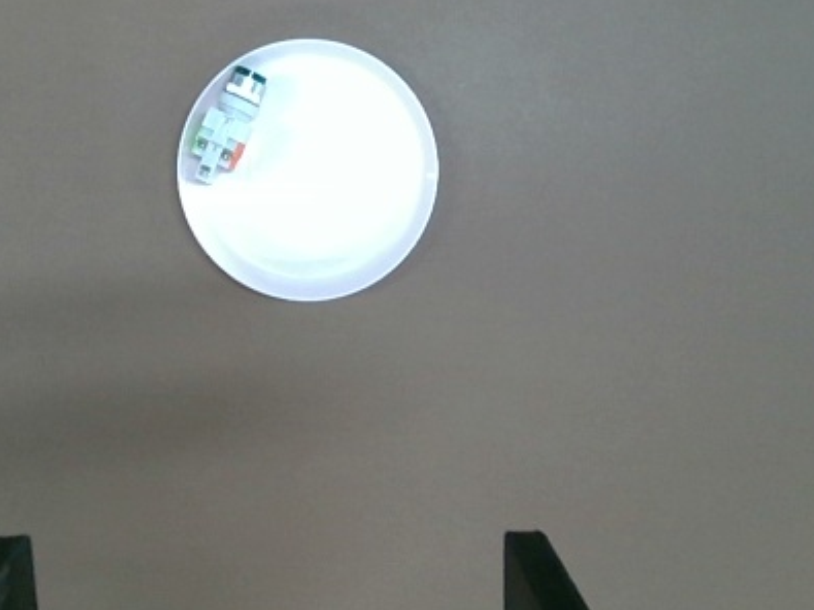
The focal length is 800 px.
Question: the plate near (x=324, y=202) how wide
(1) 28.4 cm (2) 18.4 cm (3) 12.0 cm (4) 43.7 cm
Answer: 2

